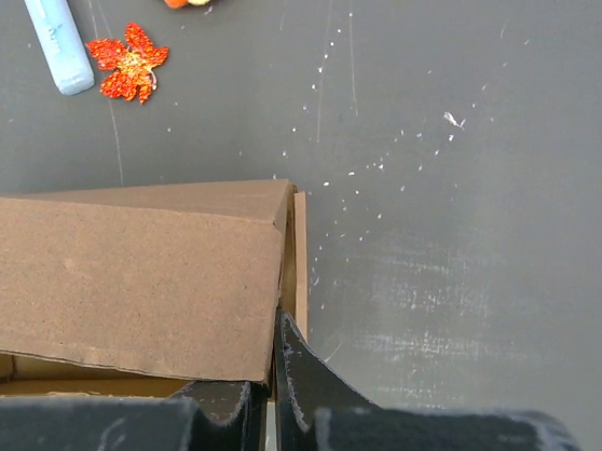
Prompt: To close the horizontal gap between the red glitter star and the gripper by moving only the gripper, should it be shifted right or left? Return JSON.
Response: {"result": "left"}

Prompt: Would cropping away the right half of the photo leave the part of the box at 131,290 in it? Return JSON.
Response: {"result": "yes"}

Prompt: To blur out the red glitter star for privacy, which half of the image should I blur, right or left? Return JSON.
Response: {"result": "left"}

